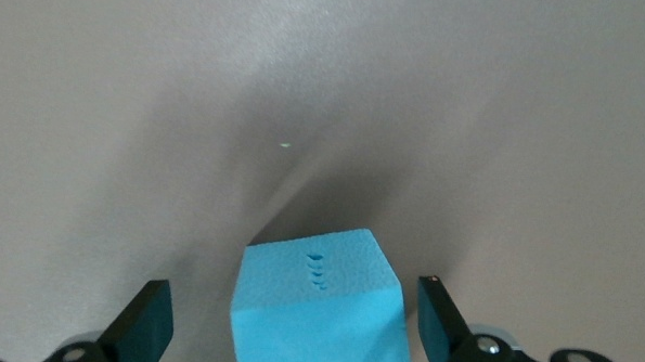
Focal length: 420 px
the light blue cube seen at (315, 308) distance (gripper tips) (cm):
2.4
